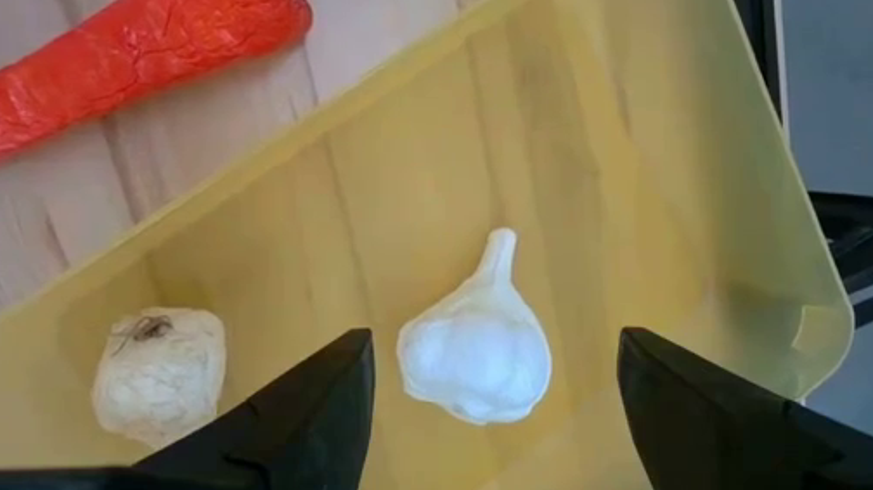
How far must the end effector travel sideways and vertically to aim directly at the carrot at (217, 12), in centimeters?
Left: 7.5 centimeters; up: 6.5 centimeters.
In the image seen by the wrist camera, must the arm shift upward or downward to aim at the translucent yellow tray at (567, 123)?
Up.
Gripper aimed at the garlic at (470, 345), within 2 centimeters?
Nope.
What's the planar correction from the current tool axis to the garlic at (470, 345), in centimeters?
Left: 0.1 centimeters; down: 3.7 centimeters.
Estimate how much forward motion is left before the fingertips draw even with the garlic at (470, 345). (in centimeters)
6.9 centimeters.
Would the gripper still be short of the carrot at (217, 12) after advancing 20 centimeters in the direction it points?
Nope.
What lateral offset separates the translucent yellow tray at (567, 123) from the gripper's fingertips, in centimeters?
Right: 4.3 centimeters.
